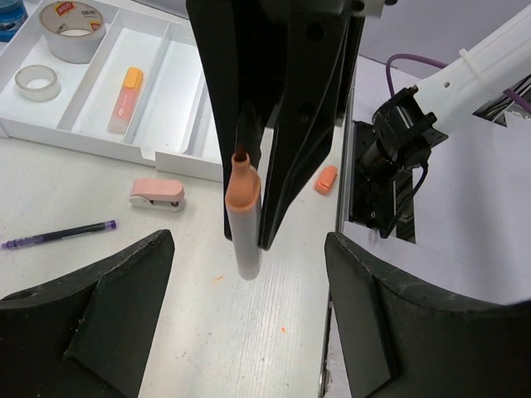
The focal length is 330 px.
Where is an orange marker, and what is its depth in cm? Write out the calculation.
Pixel: (323, 186)
Opposite edges: (319, 192), (333, 165)
Span in the image = √((333 − 319)² + (192 − 165)²) = 30 px
Physical span ≈ 4.8 cm
Distance from the camera = focal length × physical span / span in the image = 330 × 4.8 / 30 = 52.8 cm
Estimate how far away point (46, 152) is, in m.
0.41
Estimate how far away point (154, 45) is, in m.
0.55
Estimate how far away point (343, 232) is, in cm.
46.5
